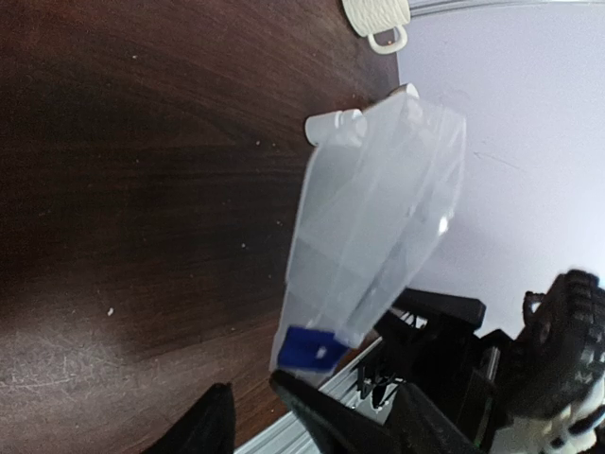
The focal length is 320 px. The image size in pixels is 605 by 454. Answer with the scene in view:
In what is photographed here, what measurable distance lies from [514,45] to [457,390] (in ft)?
2.479

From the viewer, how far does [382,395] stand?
0.514 m

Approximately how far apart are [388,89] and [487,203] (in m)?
0.317

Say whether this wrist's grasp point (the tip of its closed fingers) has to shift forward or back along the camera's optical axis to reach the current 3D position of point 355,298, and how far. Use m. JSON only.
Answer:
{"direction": "back", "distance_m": 0.022}

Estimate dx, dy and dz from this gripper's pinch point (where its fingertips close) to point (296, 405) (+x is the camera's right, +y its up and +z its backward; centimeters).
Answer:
(-0.7, -1.9, -2.9)

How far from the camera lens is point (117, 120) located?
161 millimetres

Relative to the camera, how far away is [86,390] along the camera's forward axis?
0.141m

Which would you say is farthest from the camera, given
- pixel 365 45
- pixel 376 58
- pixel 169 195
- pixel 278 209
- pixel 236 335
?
pixel 376 58

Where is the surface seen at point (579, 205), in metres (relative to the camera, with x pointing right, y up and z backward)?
(0.556, 0.064, -0.495)

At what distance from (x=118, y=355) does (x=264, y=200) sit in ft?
0.569

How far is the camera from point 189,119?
207mm

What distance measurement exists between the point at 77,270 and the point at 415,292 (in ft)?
0.613

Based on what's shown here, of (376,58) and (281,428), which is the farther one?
(376,58)

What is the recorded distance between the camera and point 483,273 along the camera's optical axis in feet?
2.037

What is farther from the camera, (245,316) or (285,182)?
(285,182)

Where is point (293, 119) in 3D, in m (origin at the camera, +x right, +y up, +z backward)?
(-0.018, 0.120, -0.311)

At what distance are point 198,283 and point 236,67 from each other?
18.1 centimetres

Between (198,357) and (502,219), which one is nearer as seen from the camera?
(198,357)

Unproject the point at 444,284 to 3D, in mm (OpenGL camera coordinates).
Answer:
(301, -107, -670)

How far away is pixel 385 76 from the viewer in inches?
21.62

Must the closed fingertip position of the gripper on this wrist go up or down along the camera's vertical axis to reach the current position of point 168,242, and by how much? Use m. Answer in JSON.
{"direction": "up", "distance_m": 0.049}

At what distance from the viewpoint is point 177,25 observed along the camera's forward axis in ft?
0.612

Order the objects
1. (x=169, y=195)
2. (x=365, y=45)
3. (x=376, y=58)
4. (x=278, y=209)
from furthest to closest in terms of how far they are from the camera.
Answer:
(x=376, y=58), (x=365, y=45), (x=278, y=209), (x=169, y=195)

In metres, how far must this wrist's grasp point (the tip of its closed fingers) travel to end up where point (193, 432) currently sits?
0.040

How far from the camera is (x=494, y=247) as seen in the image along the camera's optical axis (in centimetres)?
60.5

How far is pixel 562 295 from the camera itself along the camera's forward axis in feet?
0.262

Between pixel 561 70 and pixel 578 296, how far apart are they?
72.6 cm
